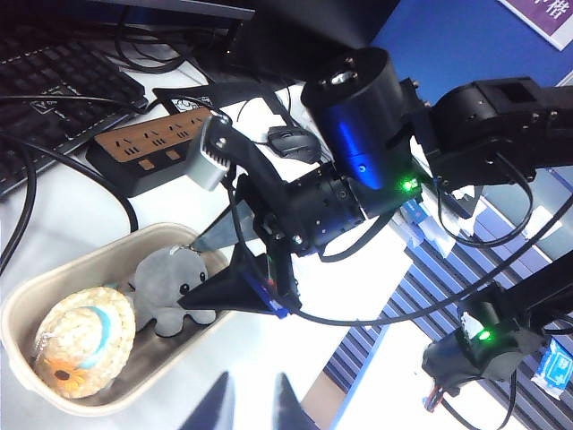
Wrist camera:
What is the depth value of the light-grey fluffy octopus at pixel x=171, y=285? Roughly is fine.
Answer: 34 cm
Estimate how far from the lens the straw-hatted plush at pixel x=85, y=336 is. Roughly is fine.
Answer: 27 cm
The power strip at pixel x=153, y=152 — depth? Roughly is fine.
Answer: 47 cm
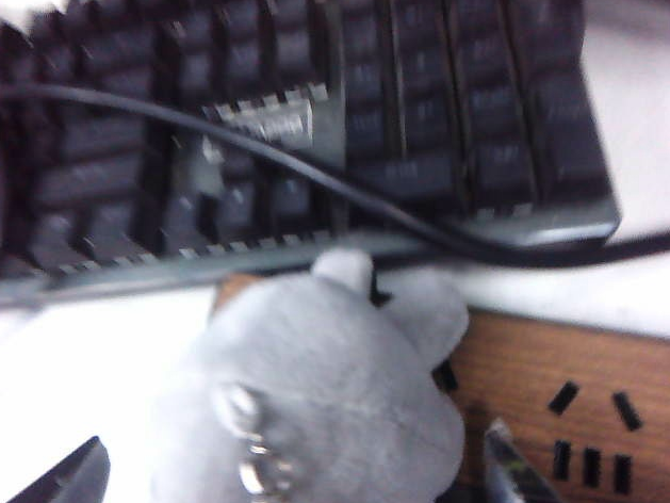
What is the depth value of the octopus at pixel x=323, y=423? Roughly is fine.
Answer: 8 cm
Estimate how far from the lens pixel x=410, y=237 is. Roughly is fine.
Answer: 15 cm
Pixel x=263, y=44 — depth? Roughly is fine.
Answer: 17 cm
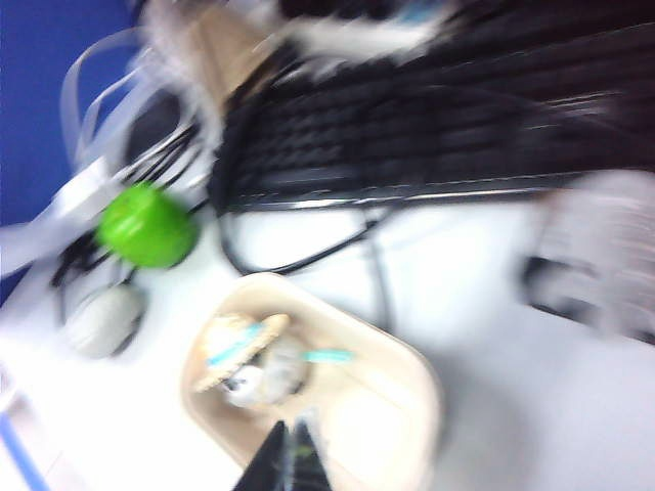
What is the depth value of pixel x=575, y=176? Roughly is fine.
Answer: 28 cm
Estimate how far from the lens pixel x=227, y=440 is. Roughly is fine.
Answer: 30 cm
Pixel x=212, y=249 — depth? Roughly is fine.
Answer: 45 cm
